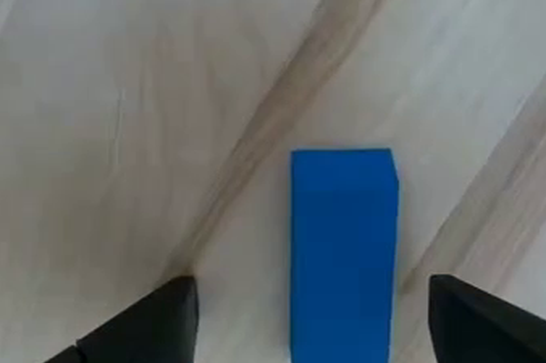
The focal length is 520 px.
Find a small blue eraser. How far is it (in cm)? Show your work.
Position in the image: (343, 179)
Edge pixels: (291, 267), (393, 267)
Apparent size = 393 - 291 = 102 px
True size: about 2.0 cm
Distance = focal length * true size / apparent size = 520 * 2.0 / 102 = 10.2 cm
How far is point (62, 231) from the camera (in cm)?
10.2
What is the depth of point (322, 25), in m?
0.097
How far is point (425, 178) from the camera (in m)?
0.109
